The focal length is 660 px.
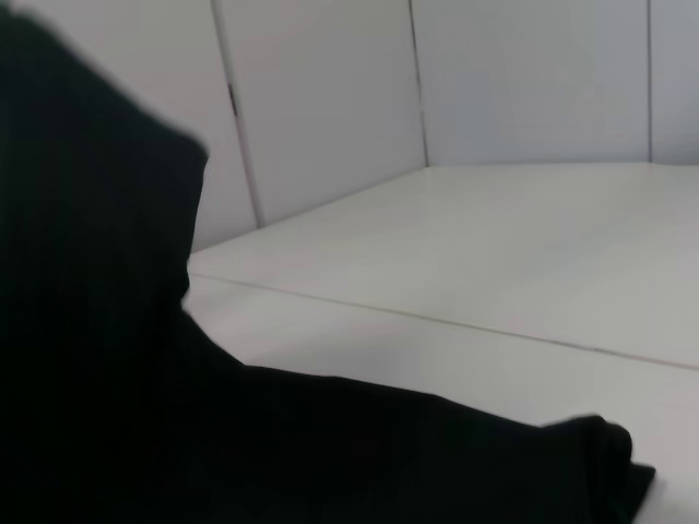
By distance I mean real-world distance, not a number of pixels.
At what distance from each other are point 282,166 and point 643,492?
0.799m

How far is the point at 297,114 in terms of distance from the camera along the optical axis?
3.379 feet

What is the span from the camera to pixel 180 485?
372 millimetres

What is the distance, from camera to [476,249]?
725 millimetres

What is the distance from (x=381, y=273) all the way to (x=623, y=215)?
28.9 cm

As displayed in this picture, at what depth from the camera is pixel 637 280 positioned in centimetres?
56.5

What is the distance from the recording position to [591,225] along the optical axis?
73.9 centimetres

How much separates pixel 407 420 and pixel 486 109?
0.843 meters

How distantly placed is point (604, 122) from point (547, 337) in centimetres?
62.1

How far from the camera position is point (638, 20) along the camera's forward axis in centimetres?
91.4

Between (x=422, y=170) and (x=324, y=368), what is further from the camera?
(x=422, y=170)

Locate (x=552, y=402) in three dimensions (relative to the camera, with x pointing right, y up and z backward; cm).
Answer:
(11.8, -8.3, -40.1)

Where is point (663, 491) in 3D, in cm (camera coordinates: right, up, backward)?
(14.3, -10.6, -31.1)

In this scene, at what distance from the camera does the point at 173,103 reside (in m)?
0.897

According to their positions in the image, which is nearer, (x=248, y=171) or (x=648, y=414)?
(x=648, y=414)

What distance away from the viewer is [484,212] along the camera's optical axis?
87.9cm

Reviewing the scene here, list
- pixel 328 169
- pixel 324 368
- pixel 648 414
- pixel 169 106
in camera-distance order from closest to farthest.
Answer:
pixel 648 414, pixel 324 368, pixel 169 106, pixel 328 169

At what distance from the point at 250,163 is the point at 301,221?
11.5cm

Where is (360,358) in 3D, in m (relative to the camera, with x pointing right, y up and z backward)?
(0.004, -0.072, -0.505)

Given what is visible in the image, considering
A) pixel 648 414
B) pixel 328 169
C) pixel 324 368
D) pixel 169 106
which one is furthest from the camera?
pixel 328 169

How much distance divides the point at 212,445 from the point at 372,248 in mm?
435

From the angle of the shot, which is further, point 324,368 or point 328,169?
point 328,169

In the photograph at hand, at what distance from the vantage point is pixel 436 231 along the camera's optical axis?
82.3 centimetres
